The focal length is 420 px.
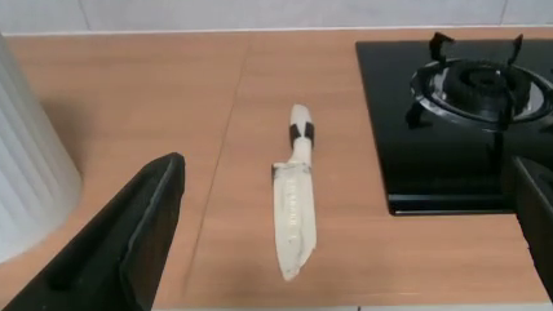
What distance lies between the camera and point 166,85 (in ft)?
1.99

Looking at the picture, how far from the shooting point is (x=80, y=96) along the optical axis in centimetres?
59.8

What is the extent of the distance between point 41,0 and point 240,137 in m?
0.58

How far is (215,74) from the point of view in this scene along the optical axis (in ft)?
2.05

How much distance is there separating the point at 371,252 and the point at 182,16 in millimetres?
638

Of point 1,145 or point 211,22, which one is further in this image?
point 211,22

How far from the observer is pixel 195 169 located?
1.548 ft

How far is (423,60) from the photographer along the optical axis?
612 mm

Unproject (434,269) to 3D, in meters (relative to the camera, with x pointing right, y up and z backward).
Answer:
(0.139, -0.100, -0.357)

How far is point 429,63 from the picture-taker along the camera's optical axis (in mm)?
602

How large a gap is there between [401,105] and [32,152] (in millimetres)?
406

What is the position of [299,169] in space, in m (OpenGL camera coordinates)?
(0.024, -0.015, -0.440)

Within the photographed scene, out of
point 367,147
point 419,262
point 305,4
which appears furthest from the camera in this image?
point 305,4

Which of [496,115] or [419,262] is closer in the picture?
[419,262]

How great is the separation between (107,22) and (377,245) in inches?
27.90

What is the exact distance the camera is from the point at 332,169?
456 millimetres

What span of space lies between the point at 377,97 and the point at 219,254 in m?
0.30

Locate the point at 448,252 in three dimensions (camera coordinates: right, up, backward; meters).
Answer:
(0.157, -0.088, -0.370)

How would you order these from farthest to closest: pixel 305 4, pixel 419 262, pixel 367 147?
pixel 305 4, pixel 367 147, pixel 419 262

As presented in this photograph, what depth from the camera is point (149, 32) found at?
0.81 metres

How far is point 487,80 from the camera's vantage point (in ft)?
1.80

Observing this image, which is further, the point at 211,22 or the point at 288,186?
the point at 211,22

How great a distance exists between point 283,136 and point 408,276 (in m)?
0.22
